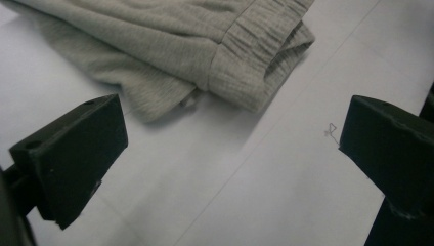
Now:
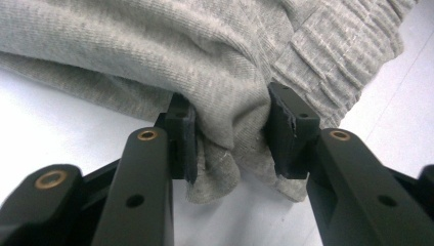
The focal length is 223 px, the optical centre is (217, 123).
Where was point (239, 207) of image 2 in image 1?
[211, 130]
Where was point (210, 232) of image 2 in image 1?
[193, 141]
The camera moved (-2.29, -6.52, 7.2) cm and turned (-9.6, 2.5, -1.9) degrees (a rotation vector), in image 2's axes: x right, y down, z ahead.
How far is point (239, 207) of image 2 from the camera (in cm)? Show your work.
Same point in image 1: (211, 130)
Lens distortion: small
With the camera's turn undone = (211, 130) rotated by (9.6, -2.5, 1.9) degrees = (202, 92)
Parallax in y = 92 - 207 = -115 px
Pixels from centre = 92 - 123 = -31 px
Depth = (focal length × move down - pixels from centre × move ahead) / parallax = (223 × (-6.52) - (-31) × 7.2) / (-115) = (-1453.96 - (-223.2)) / (-115) = -1230.76 / (-115) = 10.7 cm
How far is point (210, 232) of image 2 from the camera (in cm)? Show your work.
Same point in image 1: (193, 141)
Lens distortion: small
With the camera's turn undone = (193, 141) rotated by (9.6, -2.5, 1.9) degrees = (183, 103)
Parallax in y = 103 - 232 = -129 px
Pixels from centre = 103 - 123 = -20 px
Depth = (focal length × move down - pixels from centre × move ahead) / parallax = (223 × (-6.52) - (-20) × 7.2) / (-129) = (-1453.96 - (-144)) / (-129) = -1309.96 / (-129) = 10.2 cm
